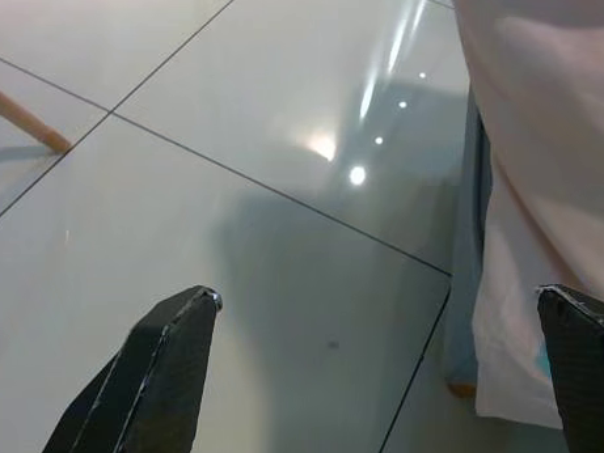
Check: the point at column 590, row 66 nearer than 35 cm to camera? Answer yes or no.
Yes.
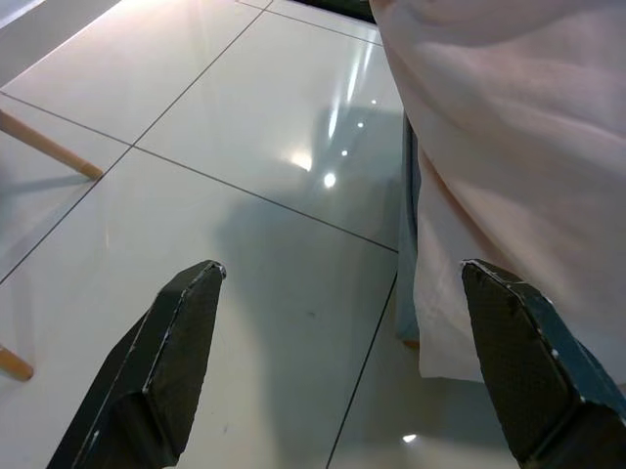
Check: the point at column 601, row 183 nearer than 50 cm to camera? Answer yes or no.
Yes.
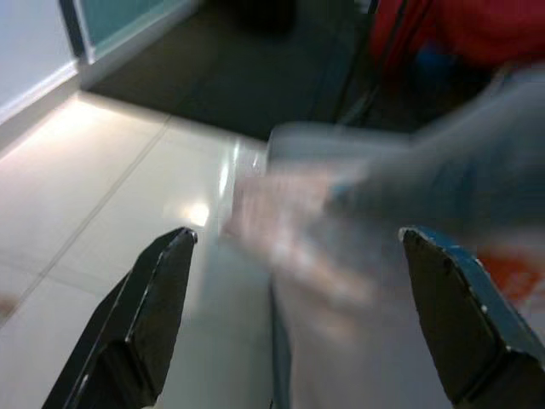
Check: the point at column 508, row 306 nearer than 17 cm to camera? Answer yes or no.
Yes.
